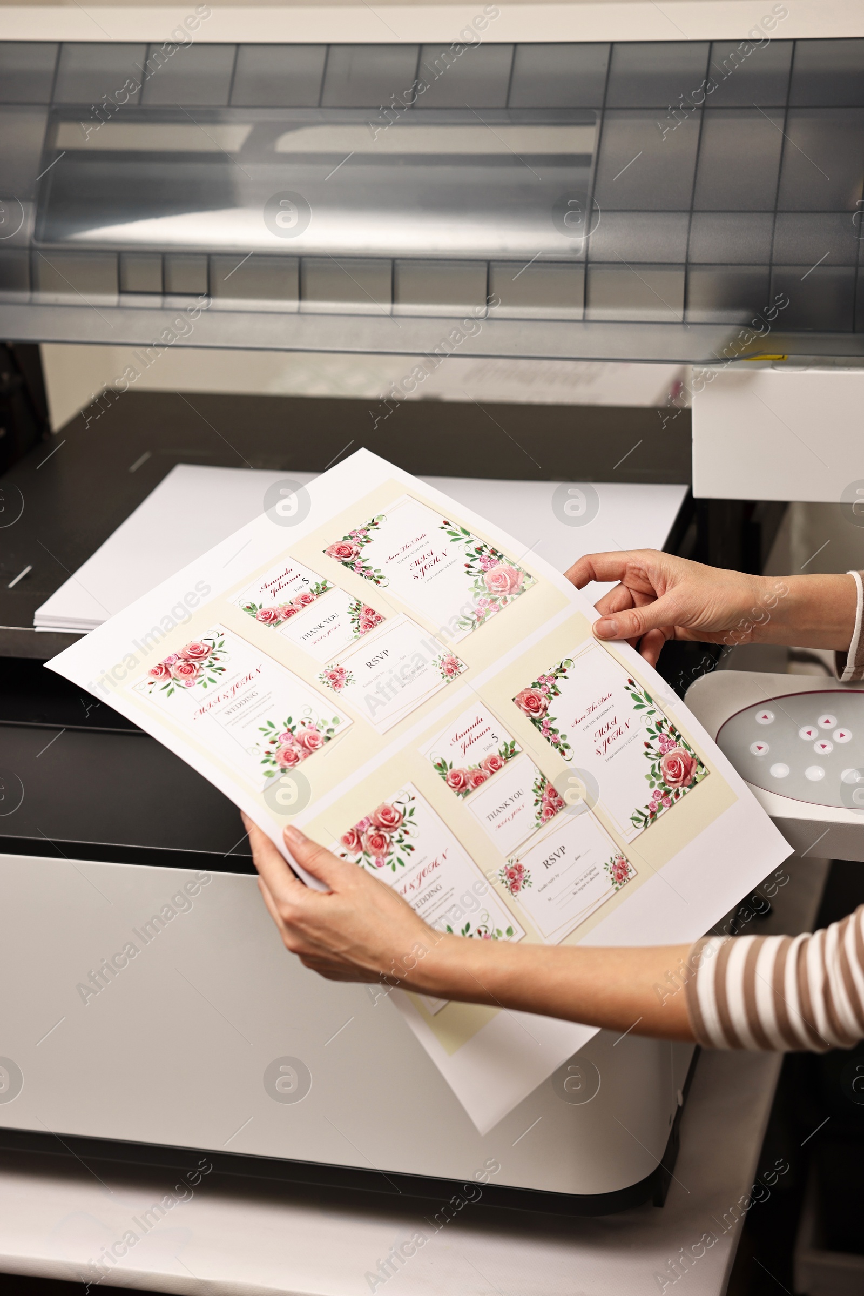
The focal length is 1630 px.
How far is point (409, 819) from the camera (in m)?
0.927
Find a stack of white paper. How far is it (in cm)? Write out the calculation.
Pixel: (241, 501)
Edge pixels: (34, 615), (681, 495)
Size in pixels = sqrt((681 - 34)^2 + (615 - 495)^2) = 658 px
True size ≈ 46.0 cm
Depth = focal length * true size / size in pixels = 1630 * 46.0 / 658 = 114.0 cm
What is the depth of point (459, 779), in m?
0.943
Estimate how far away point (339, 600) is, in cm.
99.3
